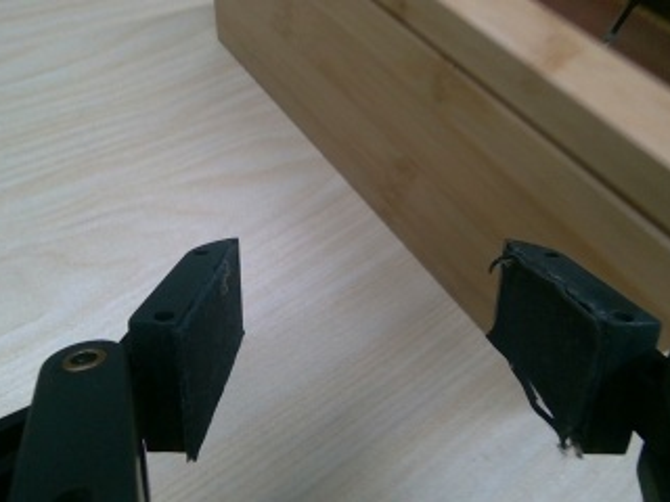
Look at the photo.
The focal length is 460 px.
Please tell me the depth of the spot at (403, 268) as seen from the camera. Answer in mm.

Approximately 172 mm.

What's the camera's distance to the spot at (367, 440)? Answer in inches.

Approximately 5.4 in.

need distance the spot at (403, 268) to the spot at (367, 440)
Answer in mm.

Approximately 64 mm.

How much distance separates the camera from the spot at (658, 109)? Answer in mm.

Approximately 98 mm.

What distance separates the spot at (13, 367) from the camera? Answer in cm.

Approximately 13.7 cm.

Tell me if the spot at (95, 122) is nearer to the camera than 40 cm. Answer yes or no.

Yes.

